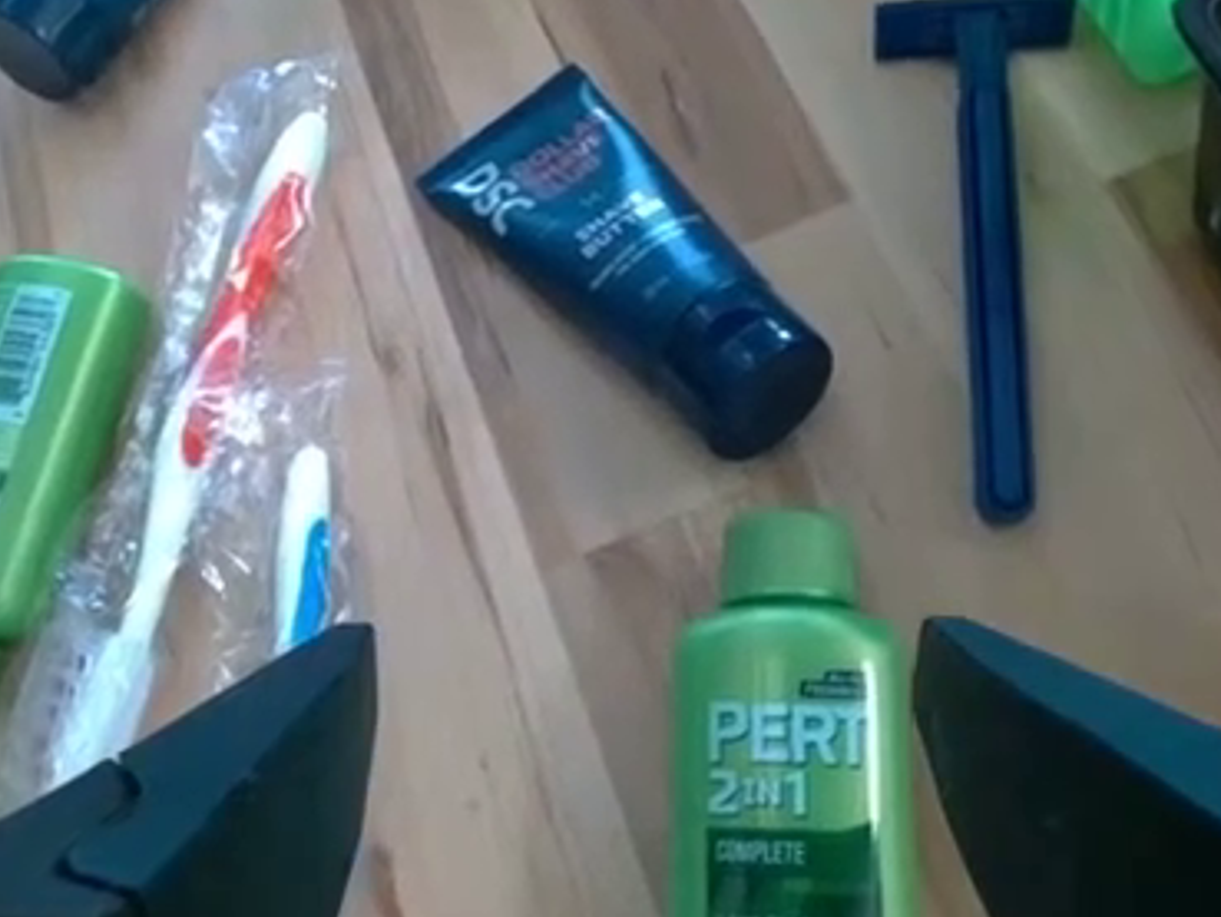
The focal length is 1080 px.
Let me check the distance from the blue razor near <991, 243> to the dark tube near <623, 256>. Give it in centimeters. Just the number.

6.7

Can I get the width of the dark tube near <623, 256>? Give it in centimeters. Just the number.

3.2

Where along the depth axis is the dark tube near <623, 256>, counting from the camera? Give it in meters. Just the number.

0.199

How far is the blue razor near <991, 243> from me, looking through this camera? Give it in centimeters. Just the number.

19.7

